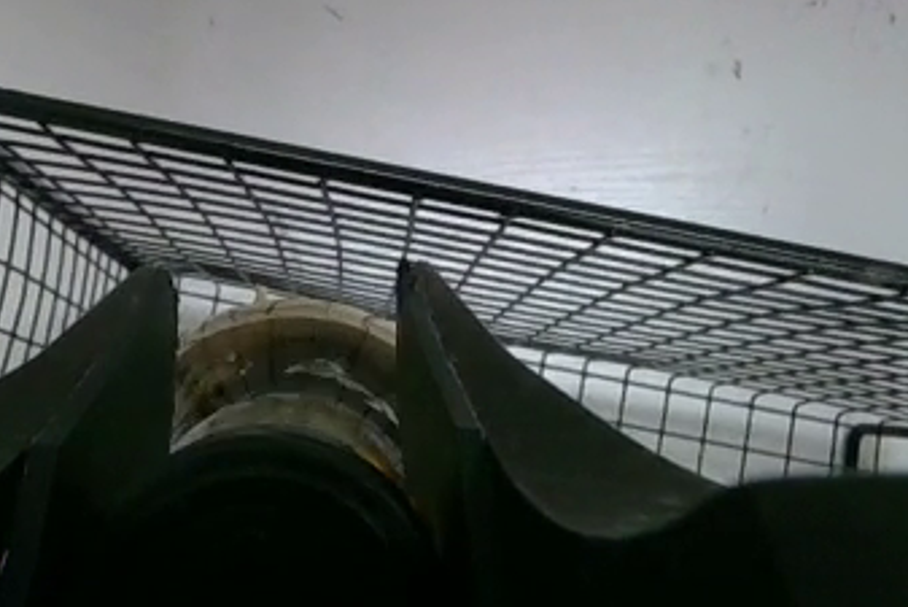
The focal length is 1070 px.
Would you say the bottle near (281, 575) is less than 0.04 m from the gripper's fingertips? True or false?
False.
